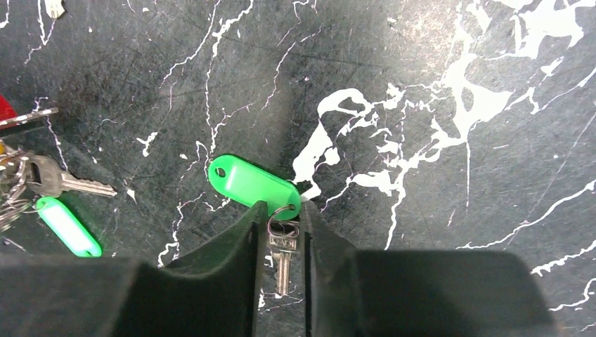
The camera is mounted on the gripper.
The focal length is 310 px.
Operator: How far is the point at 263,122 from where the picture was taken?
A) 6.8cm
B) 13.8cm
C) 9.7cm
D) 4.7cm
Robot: B
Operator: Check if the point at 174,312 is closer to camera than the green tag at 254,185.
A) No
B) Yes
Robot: B
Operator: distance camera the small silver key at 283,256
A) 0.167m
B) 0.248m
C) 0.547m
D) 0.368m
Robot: A
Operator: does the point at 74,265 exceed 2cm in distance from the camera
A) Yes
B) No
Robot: A
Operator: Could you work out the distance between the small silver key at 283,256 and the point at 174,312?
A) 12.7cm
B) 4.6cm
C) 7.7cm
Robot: A
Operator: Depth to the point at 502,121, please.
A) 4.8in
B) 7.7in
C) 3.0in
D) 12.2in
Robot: A
